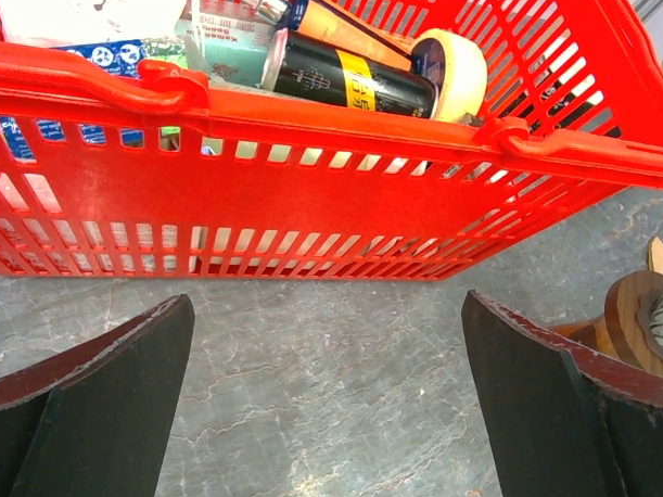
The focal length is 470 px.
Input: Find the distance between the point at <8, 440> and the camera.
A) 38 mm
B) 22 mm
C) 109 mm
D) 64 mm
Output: D
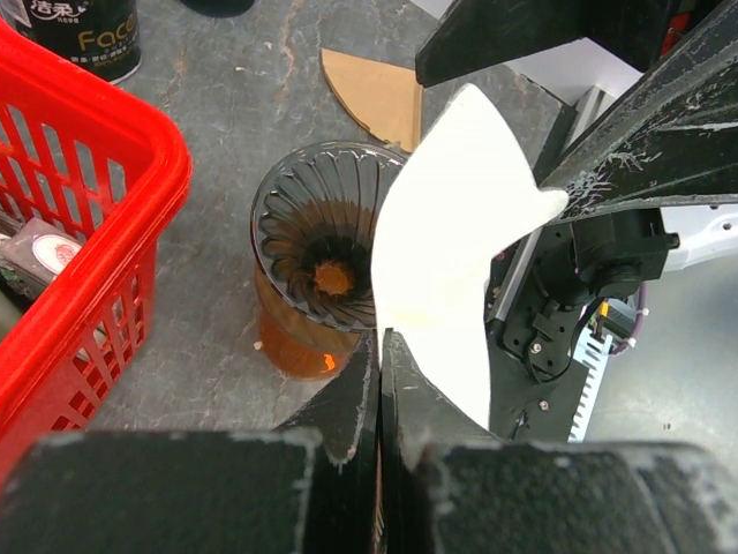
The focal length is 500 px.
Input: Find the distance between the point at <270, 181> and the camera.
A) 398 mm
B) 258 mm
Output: B
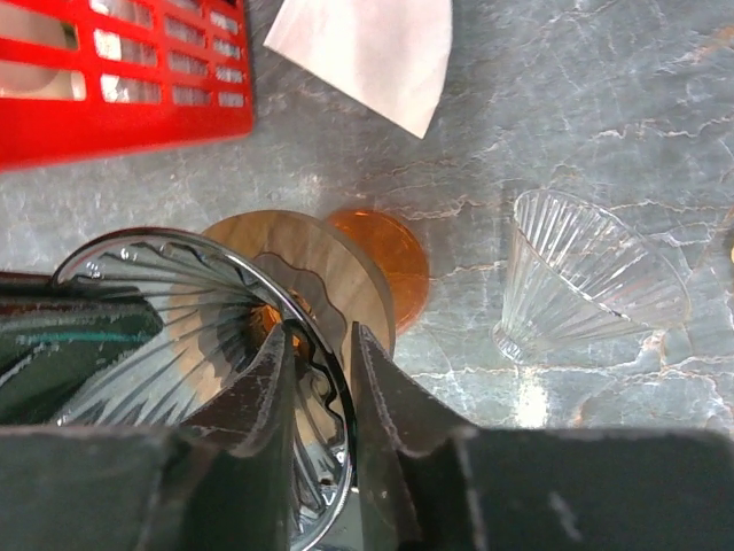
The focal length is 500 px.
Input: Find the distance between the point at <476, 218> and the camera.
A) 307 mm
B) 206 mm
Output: A
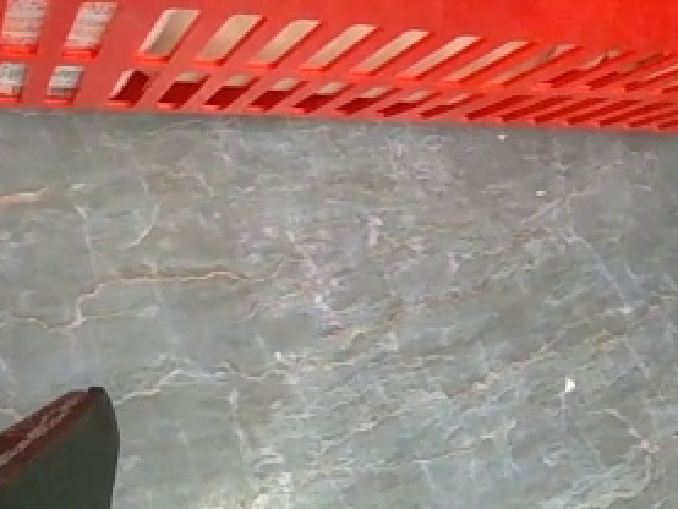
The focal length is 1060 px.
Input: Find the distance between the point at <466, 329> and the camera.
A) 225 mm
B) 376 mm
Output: B
